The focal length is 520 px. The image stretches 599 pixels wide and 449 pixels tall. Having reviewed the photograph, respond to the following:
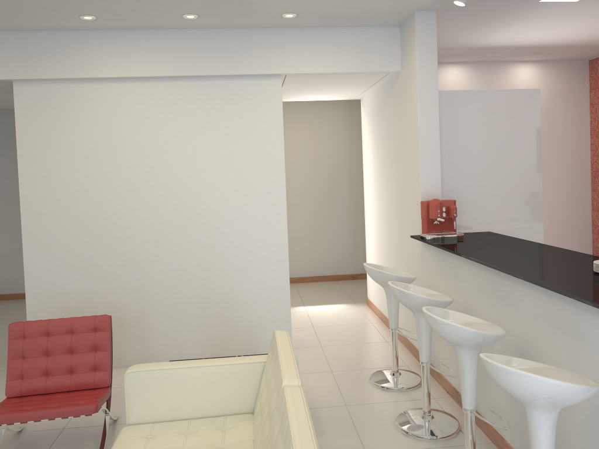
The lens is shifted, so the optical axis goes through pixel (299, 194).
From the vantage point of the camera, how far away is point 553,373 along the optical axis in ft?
7.33

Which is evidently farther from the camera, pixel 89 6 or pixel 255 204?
pixel 255 204

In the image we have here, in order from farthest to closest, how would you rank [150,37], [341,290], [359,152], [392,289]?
[359,152] → [341,290] → [150,37] → [392,289]

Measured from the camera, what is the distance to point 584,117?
7020mm

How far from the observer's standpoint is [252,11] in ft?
14.4

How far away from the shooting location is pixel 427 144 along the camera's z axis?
461 centimetres

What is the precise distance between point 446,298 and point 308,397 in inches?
56.2

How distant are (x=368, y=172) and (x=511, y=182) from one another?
2.09 meters

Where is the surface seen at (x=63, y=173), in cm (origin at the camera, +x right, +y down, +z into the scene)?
(-222, -19, 486)

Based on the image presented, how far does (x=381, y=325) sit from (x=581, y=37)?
155 inches

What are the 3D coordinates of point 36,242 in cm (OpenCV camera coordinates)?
(-247, 45, 486)

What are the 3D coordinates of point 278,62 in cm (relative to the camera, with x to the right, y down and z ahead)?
(-20, -125, 493)

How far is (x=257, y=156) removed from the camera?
16.5 ft

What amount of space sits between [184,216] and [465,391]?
306 centimetres

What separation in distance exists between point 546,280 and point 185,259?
3.36 meters

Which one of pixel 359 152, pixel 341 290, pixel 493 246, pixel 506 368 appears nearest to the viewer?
pixel 506 368

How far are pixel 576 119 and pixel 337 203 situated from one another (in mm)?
3690

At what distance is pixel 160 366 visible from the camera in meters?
2.91

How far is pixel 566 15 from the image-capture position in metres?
4.88

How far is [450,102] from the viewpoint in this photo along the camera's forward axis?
15.7 feet

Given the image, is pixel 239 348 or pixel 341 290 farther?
pixel 341 290

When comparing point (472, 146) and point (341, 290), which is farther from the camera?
point (341, 290)

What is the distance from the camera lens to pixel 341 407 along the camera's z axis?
156 inches
